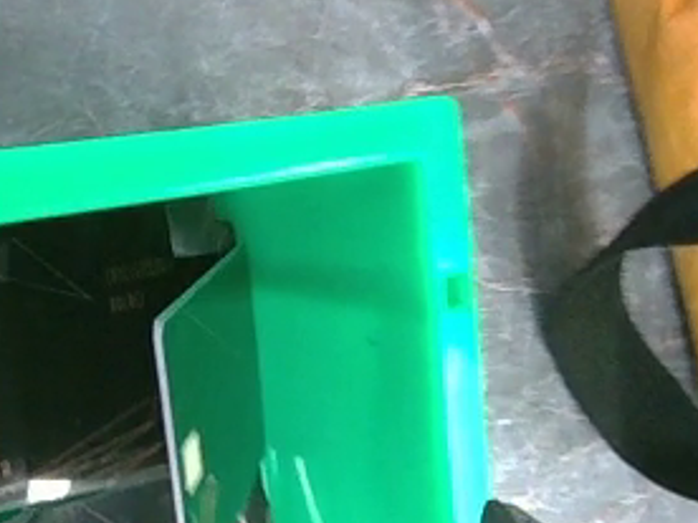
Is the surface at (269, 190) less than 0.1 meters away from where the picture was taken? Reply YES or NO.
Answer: NO
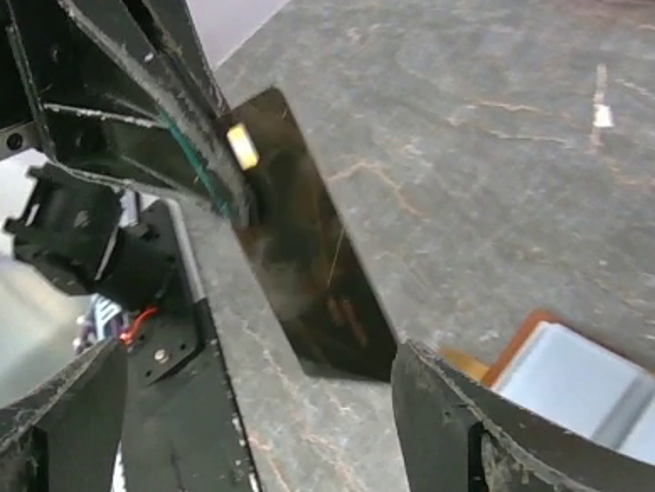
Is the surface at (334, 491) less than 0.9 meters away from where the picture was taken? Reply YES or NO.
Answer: YES
